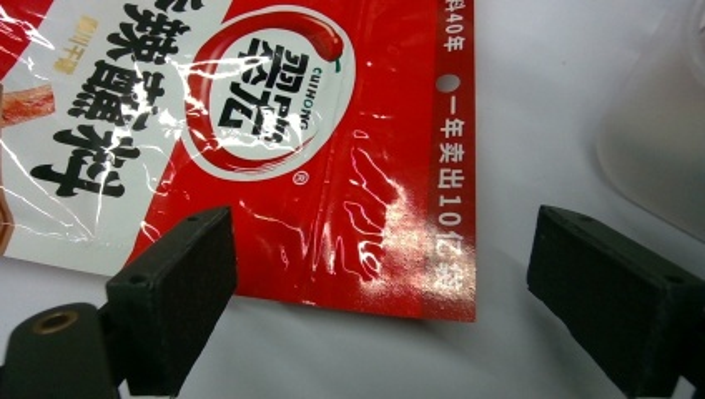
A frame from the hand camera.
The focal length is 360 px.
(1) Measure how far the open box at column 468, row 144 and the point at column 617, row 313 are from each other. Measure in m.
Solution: Not in this picture.
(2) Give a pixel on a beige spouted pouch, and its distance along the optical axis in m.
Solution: Not visible.
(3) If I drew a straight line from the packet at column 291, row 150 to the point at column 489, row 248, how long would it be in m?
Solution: 0.072 m.
